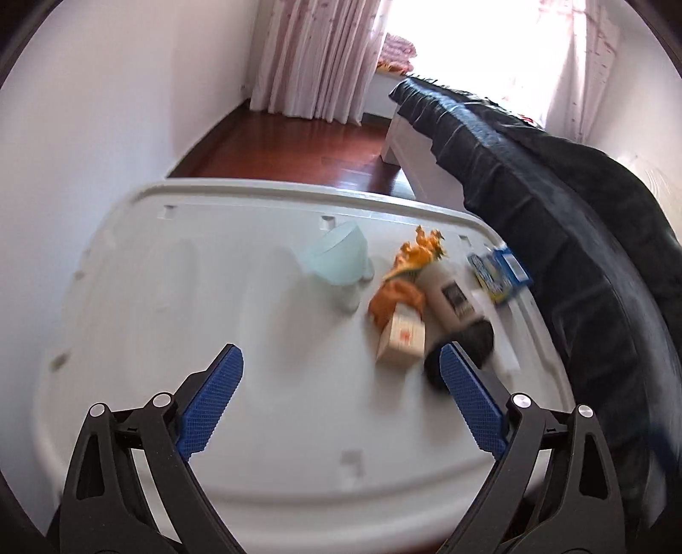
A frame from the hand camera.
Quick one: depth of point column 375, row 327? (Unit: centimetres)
The range from the camera to point column 375, row 327 is 25.7 cm.

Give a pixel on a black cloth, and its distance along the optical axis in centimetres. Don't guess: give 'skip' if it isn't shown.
column 473, row 341, 21.3 cm

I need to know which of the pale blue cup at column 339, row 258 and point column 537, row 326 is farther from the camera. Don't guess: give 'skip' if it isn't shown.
Of the two, the pale blue cup at column 339, row 258 and point column 537, row 326, the farther is point column 537, row 326.

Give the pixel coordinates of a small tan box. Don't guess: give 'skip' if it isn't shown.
column 403, row 339

